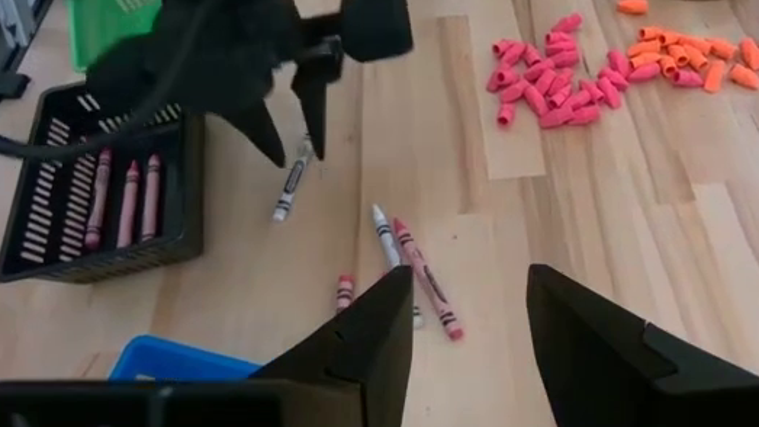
Out of the pink crayon at <449, 318> and the magenta crayon at <129, 204>, the one positioned closer to the gripper's fingertips is the pink crayon.
Relative to the gripper's fingertips, the closer of the black basket at <45, 254> and the blue basket at <158, 358> is the blue basket.
